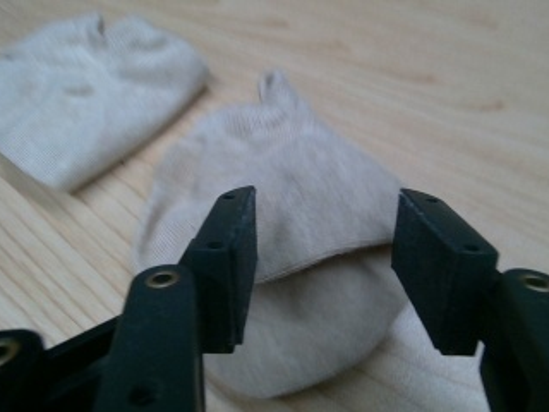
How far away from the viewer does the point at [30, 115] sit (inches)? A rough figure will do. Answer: 6 inches
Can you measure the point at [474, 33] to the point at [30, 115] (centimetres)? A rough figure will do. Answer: 21 centimetres
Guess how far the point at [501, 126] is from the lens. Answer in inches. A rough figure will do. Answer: 6 inches
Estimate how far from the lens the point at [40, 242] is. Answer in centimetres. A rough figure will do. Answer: 14 centimetres
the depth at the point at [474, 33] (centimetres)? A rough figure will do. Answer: 19 centimetres
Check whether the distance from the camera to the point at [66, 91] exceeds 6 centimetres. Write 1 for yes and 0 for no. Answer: 1
